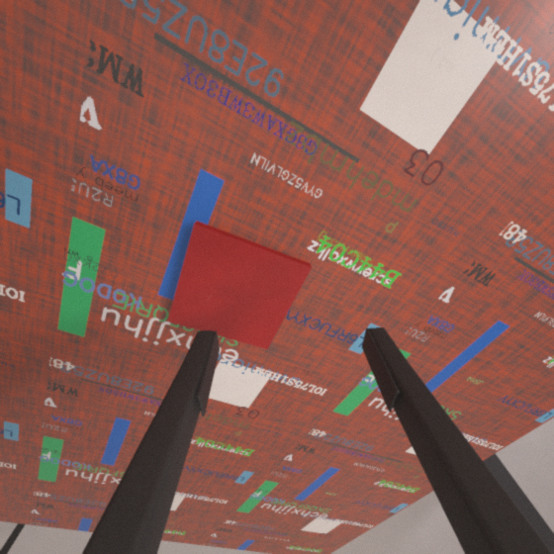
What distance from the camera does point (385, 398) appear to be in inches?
4.29

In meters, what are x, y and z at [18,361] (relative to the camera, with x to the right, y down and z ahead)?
(-0.239, 0.078, 0.230)

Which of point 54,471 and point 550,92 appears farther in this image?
point 54,471

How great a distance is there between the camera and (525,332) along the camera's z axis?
0.238 meters

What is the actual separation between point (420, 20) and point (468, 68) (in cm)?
3.8

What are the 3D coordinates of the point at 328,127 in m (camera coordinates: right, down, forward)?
(0.031, -0.090, 0.150)

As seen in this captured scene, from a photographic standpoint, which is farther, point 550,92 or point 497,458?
point 497,458

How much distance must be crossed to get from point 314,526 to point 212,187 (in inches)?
23.16

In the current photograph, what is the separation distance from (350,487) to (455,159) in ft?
1.473

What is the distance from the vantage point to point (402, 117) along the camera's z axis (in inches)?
5.86

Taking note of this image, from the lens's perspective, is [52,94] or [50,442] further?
[50,442]

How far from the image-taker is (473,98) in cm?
14.6

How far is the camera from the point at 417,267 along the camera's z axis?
199 millimetres

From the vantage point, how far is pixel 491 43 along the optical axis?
0.134 m

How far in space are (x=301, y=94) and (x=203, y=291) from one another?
0.474ft

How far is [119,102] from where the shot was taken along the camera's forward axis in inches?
5.52

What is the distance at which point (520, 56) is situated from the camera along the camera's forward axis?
137 mm
